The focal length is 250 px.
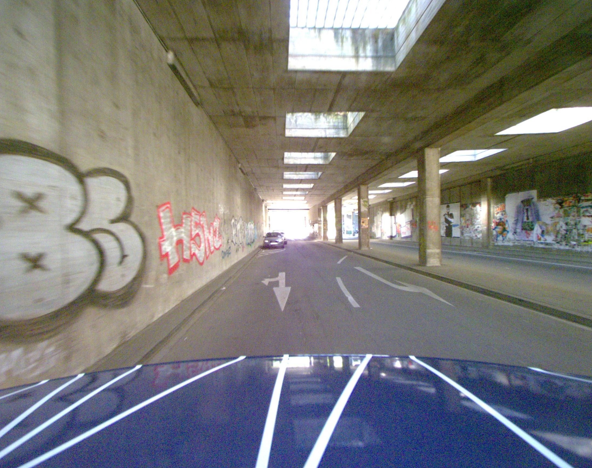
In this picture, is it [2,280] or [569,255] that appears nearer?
[2,280]

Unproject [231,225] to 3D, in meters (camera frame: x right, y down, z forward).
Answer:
(-2.80, -0.38, 10.40)

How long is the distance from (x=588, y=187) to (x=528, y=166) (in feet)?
8.97

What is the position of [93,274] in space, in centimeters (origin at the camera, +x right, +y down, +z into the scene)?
(-230, 45, 269)

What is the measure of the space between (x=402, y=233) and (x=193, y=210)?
26329 mm

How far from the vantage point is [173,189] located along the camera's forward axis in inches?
188

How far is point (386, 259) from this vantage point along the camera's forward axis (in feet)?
38.8

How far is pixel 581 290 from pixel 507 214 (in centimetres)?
1066

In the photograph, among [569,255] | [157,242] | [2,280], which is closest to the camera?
[2,280]

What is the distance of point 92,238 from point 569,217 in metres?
17.6

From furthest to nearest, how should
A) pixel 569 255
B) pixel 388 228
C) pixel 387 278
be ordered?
1. pixel 388 228
2. pixel 569 255
3. pixel 387 278

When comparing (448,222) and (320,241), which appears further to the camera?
(320,241)

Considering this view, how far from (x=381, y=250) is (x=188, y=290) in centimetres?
1428

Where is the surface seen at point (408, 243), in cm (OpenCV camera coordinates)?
(1085, 91, 2441)

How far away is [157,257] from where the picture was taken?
4.14m

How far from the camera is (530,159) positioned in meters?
12.9

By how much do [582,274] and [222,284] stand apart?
11.9 meters

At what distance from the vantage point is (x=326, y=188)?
19.7 metres

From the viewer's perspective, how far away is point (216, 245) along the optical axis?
8.00 metres

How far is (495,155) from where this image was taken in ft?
39.6

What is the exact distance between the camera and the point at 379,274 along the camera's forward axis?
8.66 metres

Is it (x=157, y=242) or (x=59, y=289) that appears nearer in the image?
(x=59, y=289)

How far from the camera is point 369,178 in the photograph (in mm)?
14000
